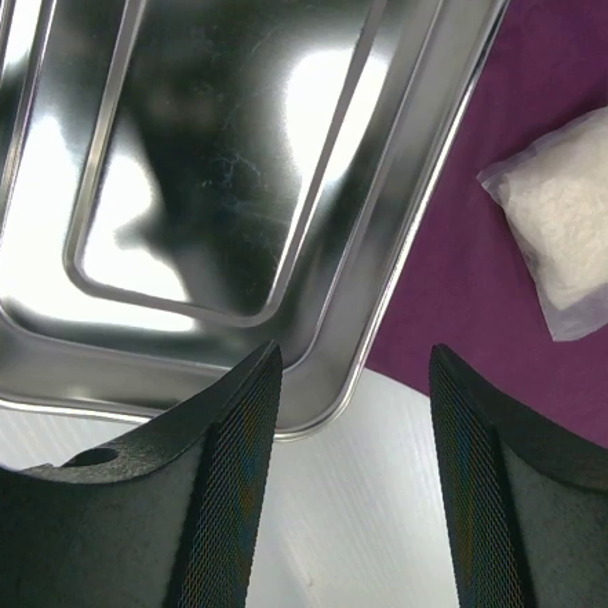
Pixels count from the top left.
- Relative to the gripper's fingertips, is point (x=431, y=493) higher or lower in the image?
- Point (x=431, y=493) is lower in the image.
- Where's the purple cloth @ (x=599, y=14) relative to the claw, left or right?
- Right for the purple cloth @ (x=599, y=14).
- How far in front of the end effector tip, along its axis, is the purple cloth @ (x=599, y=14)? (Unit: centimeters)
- 18.6 cm along the approach axis.
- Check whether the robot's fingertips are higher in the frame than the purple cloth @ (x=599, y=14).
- No.
